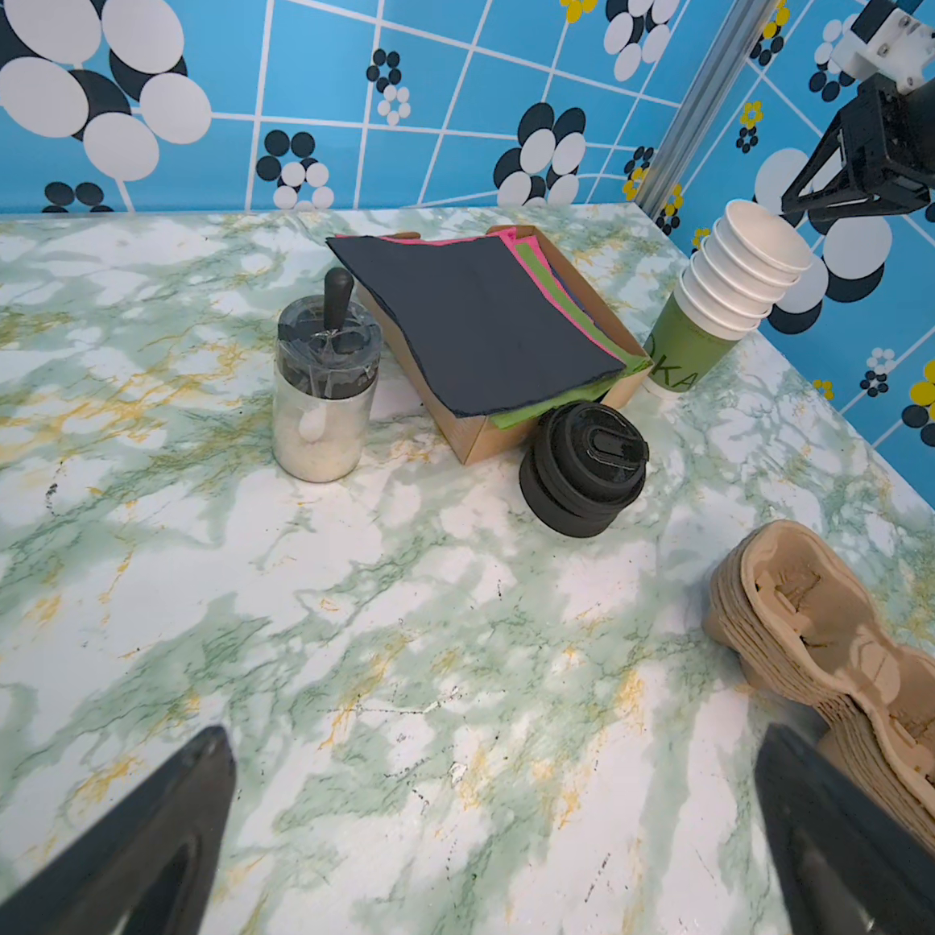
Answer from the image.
In the camera's view, shifting the gripper which way, left or right, would widen the sideways gap to the black sip lid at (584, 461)?
left
To keep clear of the black sip lid, should the operator jog the gripper to the right or left, as seen in the camera image?
left
